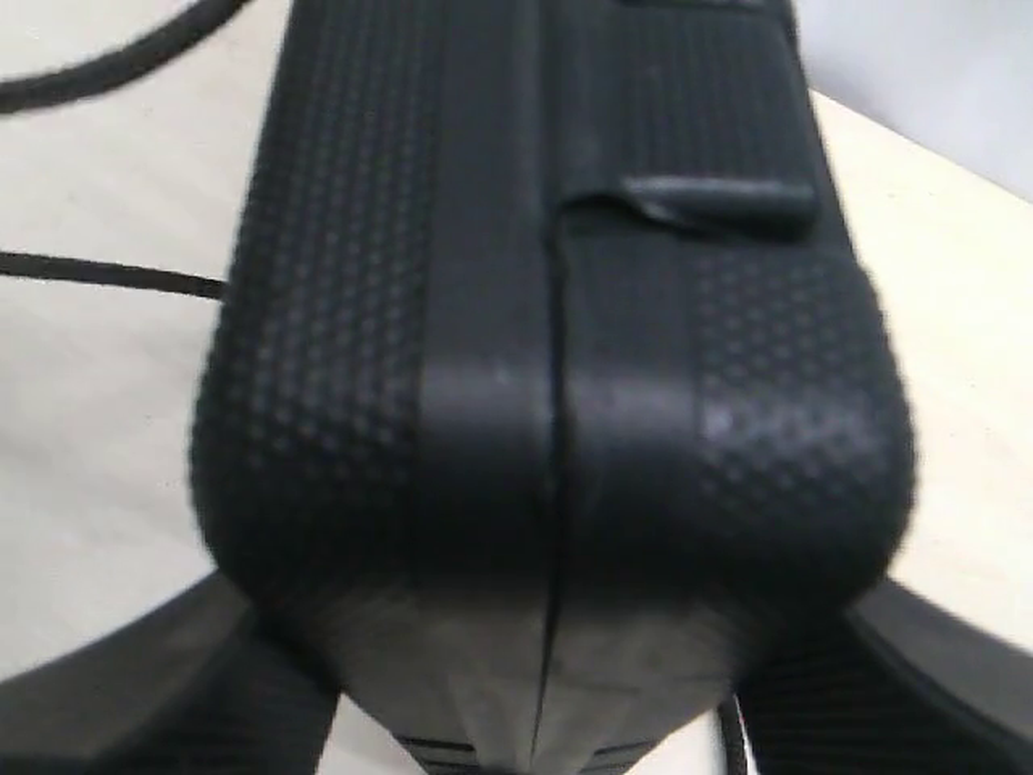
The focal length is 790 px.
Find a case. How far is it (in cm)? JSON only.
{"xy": [547, 322], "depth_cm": 5.9}
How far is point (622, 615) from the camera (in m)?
0.061
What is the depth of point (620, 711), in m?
0.091
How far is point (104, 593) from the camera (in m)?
0.253
